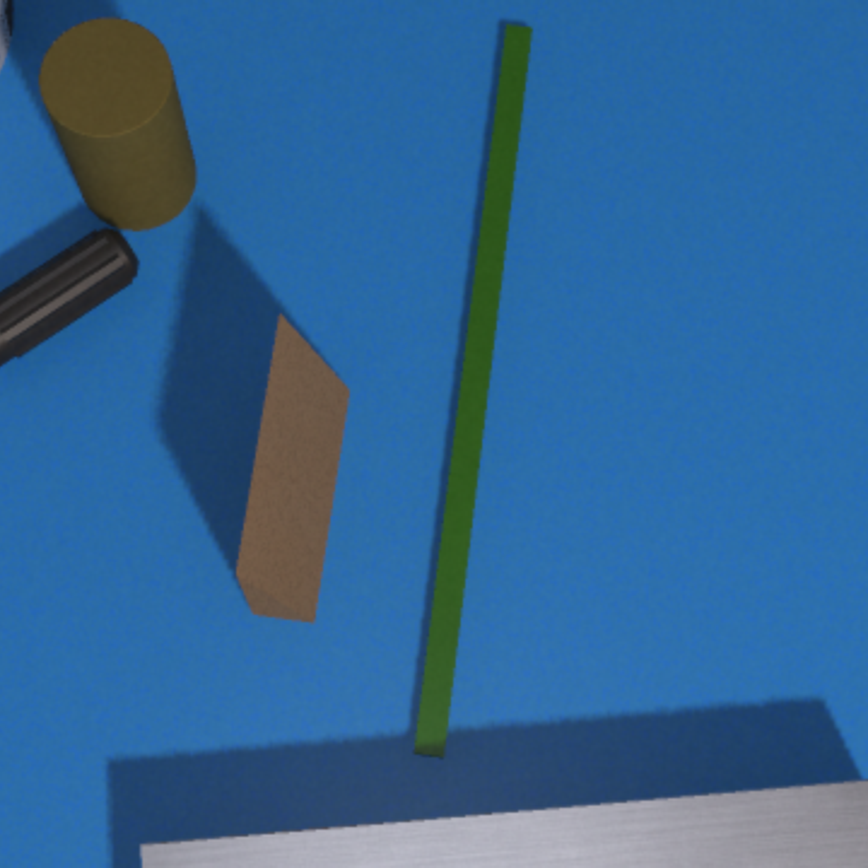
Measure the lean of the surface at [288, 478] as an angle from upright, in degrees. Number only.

17

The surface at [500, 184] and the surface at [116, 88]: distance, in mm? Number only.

127

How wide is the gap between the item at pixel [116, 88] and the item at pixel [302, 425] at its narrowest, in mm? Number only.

66

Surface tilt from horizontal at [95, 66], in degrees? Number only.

0

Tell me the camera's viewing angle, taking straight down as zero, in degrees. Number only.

16

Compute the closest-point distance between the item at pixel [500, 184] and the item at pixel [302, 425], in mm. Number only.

33

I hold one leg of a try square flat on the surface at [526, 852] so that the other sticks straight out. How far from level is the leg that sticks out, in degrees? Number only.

90

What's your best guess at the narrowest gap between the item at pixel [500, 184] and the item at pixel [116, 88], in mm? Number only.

91

